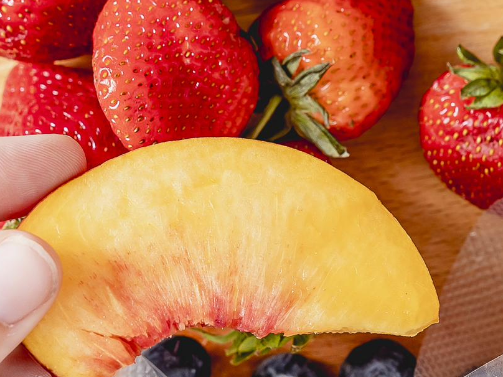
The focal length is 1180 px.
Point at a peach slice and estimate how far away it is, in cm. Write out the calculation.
Position in the image: (217, 255)
Edge pixels: (22, 228), (412, 245)
Span in the image = sqrt((412 - 22)^2 + (245 - 228)^2) = 390 px
Real span ≈ 6.6 cm
Distance = focal length * real span / span in the image = 1180 * 6.6 / 390 = 20.0 cm
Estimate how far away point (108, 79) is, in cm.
22.0
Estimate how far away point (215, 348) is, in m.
0.258
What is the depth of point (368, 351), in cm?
25.1
